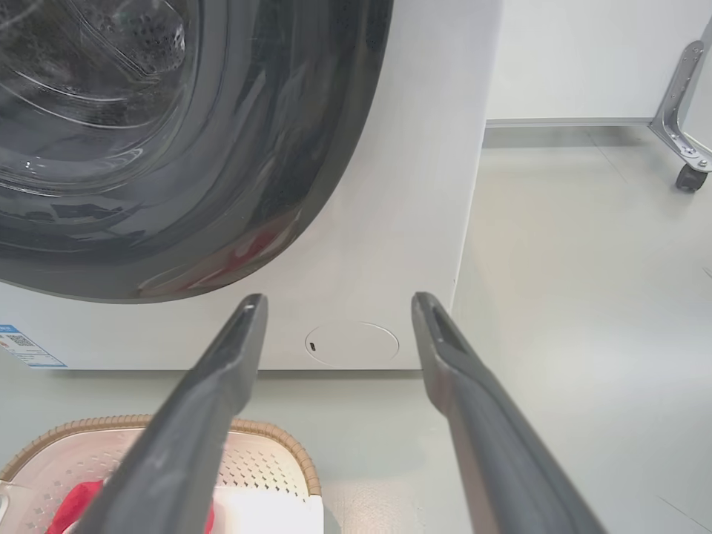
The distance from the round cover at pixel (353, 344) to the caster at pixel (690, 177) is 31.8 inches.
The washer at pixel (383, 223) and the basket at pixel (263, 467) are 10.9 inches apart.
The estimated depth of the caster at pixel (690, 177) from the camera is 30.0 inches.
